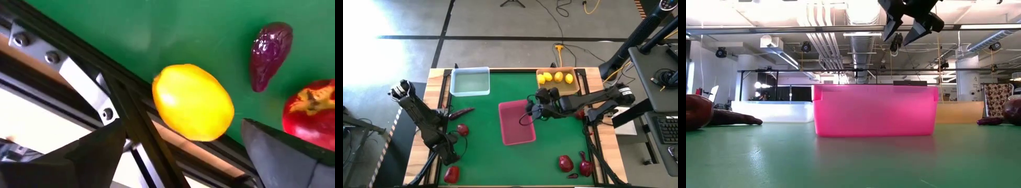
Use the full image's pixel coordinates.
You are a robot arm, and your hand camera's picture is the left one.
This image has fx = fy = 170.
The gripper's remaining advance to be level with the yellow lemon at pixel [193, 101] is 0.012 m.
